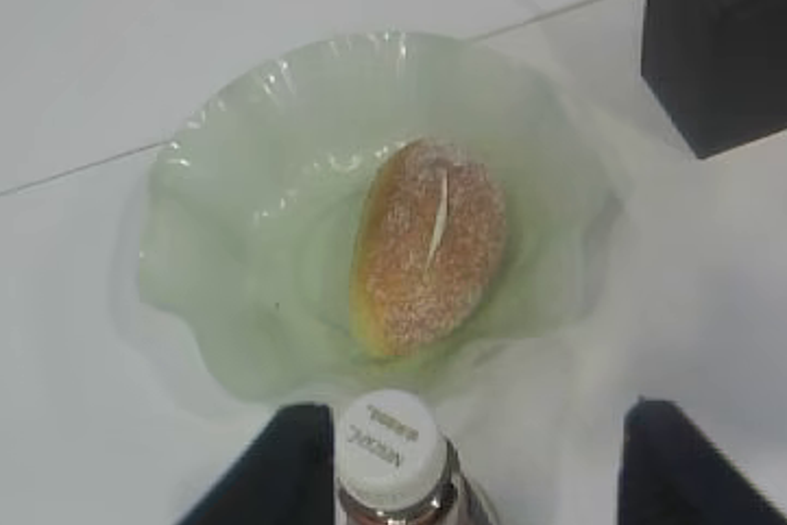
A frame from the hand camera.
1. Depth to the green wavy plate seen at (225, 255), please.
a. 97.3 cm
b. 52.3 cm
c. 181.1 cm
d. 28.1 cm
b
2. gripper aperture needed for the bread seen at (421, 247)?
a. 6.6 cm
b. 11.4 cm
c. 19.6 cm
a
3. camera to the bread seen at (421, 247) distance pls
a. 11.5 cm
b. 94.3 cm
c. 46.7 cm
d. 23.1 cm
c
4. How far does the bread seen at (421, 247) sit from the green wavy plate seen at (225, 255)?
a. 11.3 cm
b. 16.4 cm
a
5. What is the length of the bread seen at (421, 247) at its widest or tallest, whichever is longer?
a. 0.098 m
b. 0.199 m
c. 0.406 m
a
